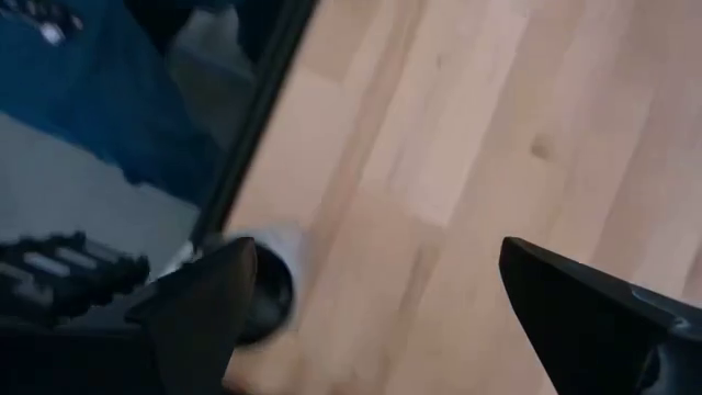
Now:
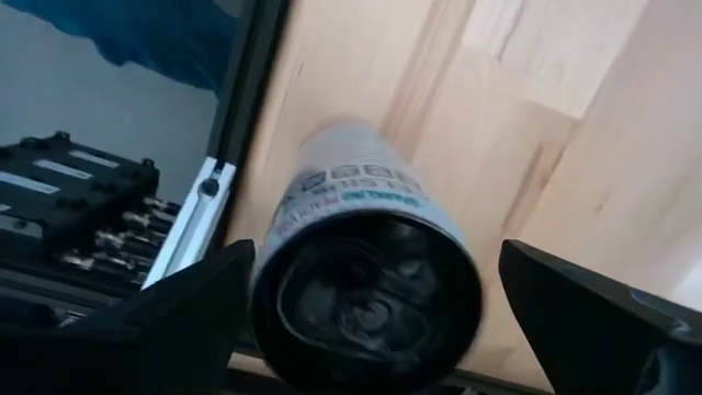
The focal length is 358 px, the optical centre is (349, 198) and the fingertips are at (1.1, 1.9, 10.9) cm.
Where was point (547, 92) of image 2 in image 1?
[422, 207]
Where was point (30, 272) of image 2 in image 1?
[35, 324]
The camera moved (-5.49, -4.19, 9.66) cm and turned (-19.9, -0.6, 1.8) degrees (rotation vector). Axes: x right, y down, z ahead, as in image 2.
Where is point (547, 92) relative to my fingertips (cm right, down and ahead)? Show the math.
In image 1: (422, 207)
Lens distortion: small
Without the rotation = (422, 207) rotated by (19.9, 0.6, -1.8) degrees = (428, 76)
Parallax in x = 428 - 547 = -119 px
Pixels from centre = 428 - 349 = 79 px
Depth = (focal length · move right - pixels from centre · move ahead) / parallax = (358 · (-5.49) - 79 · 9.66) / (-119) = (-1965.42 - 763.14) / (-119) = -2728.56 / (-119) = 22.9 cm
Right of the camera = (x - centre x) · depth / focal length = (547 - 349) · 22.9 / 358 = 12.7 cm
Down from the camera = (y - centre y) · depth / focal length = (92 - 198) · 22.9 / 358 = -6.8 cm
Offset = (right, down, depth) - fingertips = (12.7, -6.8, 22.9) - (1.1, 1.9, 10.9) = (11.6, -8.7, 12.0) cm
Would the fingertips close on that exact spot? no
